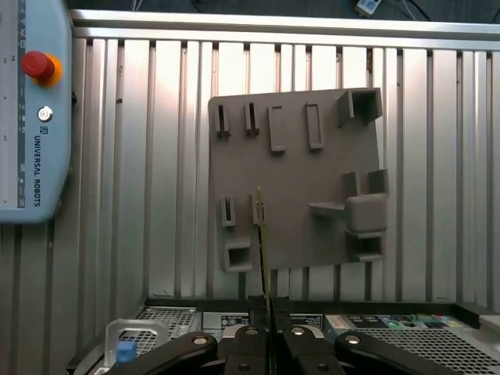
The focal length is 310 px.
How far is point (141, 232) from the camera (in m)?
0.381
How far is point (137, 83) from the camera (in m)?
0.388
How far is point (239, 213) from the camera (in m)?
0.379
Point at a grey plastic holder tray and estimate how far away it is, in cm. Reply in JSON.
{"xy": [291, 144], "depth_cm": 38.2}
